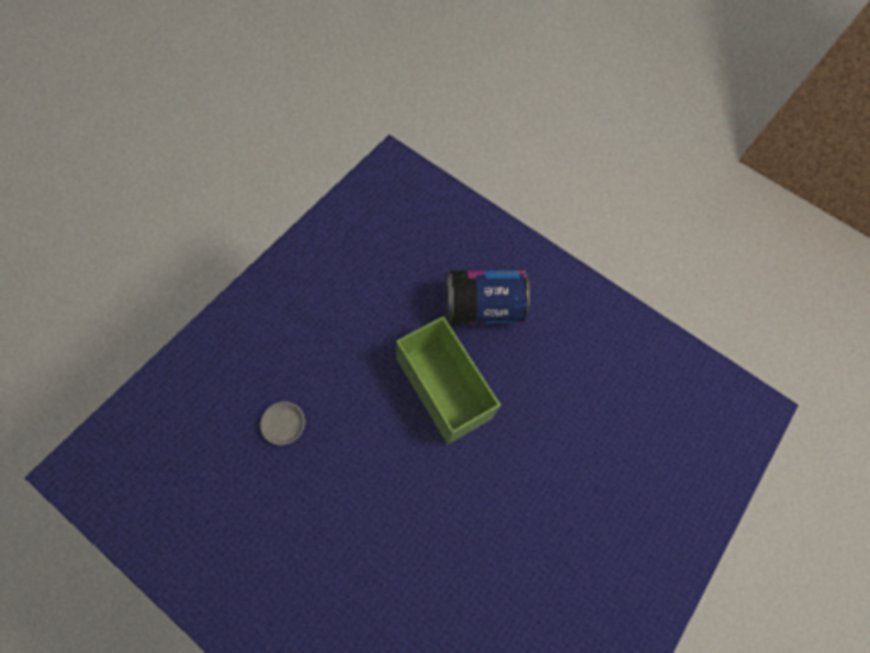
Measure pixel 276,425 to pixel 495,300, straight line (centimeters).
32.9 centimetres.
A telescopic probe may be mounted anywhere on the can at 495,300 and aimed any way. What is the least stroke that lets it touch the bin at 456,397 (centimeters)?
1.2 centimetres.
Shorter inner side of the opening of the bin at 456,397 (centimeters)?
6.5 centimetres.
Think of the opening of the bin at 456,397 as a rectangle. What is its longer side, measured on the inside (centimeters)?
13.2 centimetres.
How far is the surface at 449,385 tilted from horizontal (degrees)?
0°.
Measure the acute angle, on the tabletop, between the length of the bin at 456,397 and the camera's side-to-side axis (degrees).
59°.
